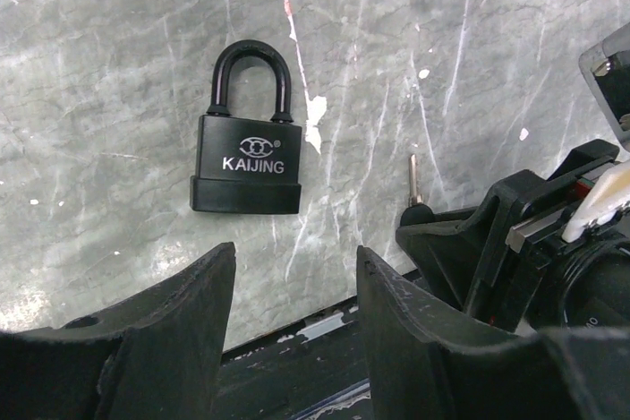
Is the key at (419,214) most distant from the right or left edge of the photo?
left
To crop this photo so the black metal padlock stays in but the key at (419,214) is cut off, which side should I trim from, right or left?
right
